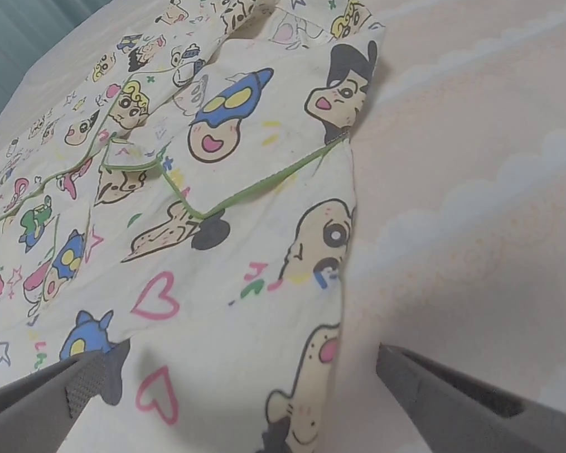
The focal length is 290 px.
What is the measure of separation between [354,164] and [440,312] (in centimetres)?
7.1

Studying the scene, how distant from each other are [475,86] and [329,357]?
0.151 m

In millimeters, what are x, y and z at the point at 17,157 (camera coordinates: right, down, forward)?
(-405, -104, 319)

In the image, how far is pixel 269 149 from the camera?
12.9cm

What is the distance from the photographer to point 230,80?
0.188 metres

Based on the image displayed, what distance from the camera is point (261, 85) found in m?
0.134

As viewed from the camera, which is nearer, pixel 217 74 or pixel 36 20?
pixel 217 74

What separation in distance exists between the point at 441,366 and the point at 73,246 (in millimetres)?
200

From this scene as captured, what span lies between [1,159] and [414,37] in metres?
0.587

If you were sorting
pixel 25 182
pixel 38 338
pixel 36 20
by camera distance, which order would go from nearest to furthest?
pixel 38 338 → pixel 25 182 → pixel 36 20

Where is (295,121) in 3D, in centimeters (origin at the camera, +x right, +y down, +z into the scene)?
(0.7, -4.9, 13.0)

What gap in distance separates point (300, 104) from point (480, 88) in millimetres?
99

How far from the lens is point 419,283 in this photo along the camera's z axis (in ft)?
0.329

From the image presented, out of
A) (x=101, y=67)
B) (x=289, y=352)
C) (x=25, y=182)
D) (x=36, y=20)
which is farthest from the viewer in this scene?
(x=36, y=20)

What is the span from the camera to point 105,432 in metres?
0.098

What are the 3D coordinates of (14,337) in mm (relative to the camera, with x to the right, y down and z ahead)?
(-164, 74, 126)

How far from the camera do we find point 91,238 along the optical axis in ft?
0.491

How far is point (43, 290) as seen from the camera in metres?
0.150

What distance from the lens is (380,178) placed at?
124mm

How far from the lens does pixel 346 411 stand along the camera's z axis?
87 mm

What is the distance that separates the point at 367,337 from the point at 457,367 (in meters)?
0.032

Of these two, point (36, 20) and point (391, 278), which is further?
point (36, 20)

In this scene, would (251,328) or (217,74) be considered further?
(217,74)
